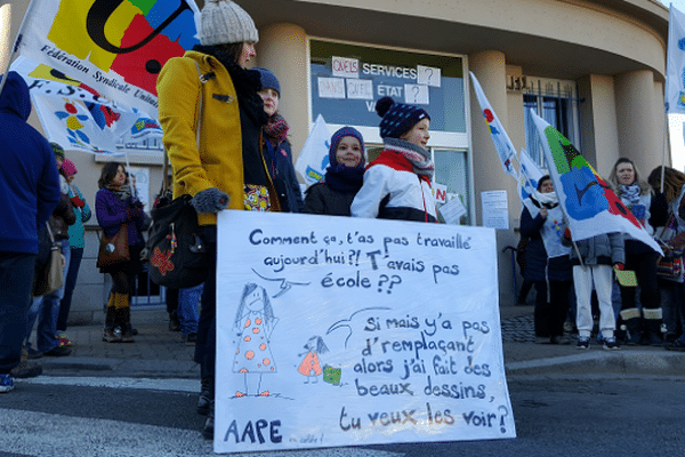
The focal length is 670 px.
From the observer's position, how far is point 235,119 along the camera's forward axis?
10.6 feet

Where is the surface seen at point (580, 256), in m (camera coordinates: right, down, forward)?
(2.41, 0.28, 6.77)

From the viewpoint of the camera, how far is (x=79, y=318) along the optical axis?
923 cm

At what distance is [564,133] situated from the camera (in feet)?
47.0

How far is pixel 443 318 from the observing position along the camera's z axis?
10.6 feet

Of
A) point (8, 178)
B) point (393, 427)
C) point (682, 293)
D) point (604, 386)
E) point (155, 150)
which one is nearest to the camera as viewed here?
point (393, 427)

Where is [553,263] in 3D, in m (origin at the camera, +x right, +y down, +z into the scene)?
(2.24, 0.37, 7.13)

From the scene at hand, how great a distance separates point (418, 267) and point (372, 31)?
8813 mm

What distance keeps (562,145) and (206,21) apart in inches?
158

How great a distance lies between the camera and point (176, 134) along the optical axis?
3061 millimetres

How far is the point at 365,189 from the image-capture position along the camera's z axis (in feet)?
12.2

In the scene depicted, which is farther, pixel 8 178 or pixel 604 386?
pixel 604 386

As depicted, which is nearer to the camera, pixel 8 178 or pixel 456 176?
pixel 8 178

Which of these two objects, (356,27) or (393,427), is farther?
(356,27)

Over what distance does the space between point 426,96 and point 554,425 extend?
9479mm

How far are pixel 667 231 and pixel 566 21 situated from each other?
20.6ft

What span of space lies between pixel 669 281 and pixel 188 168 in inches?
237

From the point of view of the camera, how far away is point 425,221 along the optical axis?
3705mm

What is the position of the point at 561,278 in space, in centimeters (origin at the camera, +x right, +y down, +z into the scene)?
(230, 52, 706)

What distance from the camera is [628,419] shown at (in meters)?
3.78

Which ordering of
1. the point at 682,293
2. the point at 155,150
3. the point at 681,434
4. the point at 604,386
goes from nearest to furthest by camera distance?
the point at 681,434 < the point at 604,386 < the point at 682,293 < the point at 155,150

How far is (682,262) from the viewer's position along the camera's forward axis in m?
7.04

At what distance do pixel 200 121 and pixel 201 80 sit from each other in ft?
0.63
